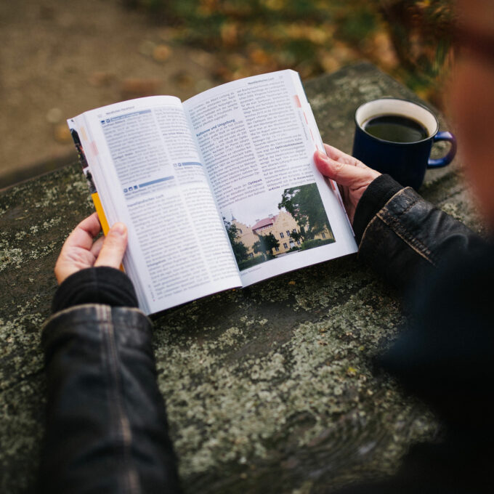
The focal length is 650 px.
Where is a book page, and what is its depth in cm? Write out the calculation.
Location: (269, 175)
Edges: (236, 81), (301, 266)
Size in pixels = sqrt((301 - 236)^2 + (266 - 81)^2) = 196 px
Real size: about 19.2 cm
Distance from the camera = focal length * real size / size in pixels = 650 * 19.2 / 196 = 63.7 cm
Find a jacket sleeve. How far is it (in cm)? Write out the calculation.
Location: (104, 405)
Edges: (88, 304), (115, 491)
Size in pixels = sqrt((115 - 88)^2 + (491 - 304)^2) = 189 px
Real size: about 14.6 cm
Distance from the camera = focal length * real size / size in pixels = 650 * 14.6 / 189 = 50.2 cm
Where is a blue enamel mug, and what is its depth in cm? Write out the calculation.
Location: (399, 152)
Edges: (355, 120), (448, 163)
Size in pixels = sqrt((448 - 355)^2 + (163 - 120)^2) = 102 px
Real size: about 10.5 cm
Distance from the camera = focal length * real size / size in pixels = 650 * 10.5 / 102 = 66.9 cm
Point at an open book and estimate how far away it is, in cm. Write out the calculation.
Location: (213, 186)
Edges: (85, 173), (340, 201)
Size in pixels = sqrt((340 - 85)^2 + (201 - 173)^2) = 257 px
Real size: about 24.4 cm
Distance from the camera = focal length * real size / size in pixels = 650 * 24.4 / 257 = 61.7 cm
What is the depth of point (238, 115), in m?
0.645
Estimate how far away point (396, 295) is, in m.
0.628
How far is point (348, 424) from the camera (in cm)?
54.3
